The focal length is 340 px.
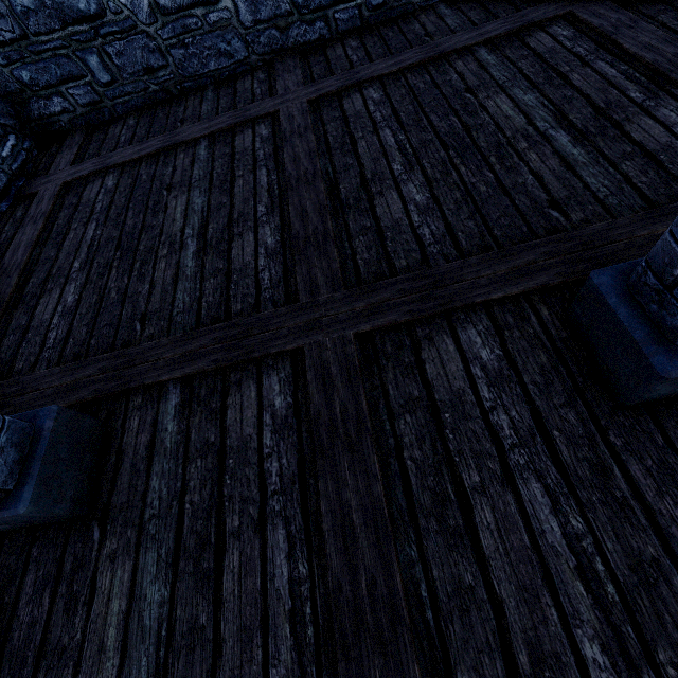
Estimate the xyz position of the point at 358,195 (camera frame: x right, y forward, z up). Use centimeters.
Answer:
(16, 271, 115)

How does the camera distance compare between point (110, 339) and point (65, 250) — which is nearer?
point (110, 339)

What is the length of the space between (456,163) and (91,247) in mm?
3342

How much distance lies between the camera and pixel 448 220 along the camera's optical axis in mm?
2367

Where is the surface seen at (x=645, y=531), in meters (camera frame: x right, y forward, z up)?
(1.21, 1.33, -0.76)

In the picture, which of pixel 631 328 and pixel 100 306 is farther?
pixel 100 306

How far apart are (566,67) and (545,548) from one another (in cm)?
371

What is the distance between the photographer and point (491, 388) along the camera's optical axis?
174cm

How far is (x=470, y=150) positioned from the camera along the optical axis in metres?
2.66

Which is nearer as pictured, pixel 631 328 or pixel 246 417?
pixel 631 328

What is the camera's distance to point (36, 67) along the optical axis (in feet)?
13.5

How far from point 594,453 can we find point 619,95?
9.15 ft

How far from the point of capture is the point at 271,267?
8.30 ft

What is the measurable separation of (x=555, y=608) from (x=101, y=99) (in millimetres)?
6602

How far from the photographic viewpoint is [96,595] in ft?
5.50

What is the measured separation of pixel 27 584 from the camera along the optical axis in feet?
5.85

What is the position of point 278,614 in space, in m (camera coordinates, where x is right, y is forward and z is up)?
(-0.26, 1.47, -1.20)

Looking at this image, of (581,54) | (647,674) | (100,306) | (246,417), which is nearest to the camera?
(647,674)

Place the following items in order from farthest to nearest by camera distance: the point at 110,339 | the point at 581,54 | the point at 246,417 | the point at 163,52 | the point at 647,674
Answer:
the point at 163,52 → the point at 581,54 → the point at 110,339 → the point at 246,417 → the point at 647,674

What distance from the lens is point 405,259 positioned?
7.48ft

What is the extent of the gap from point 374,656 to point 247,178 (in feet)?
11.4

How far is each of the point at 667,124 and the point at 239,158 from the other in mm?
3444

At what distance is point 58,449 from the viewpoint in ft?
5.90
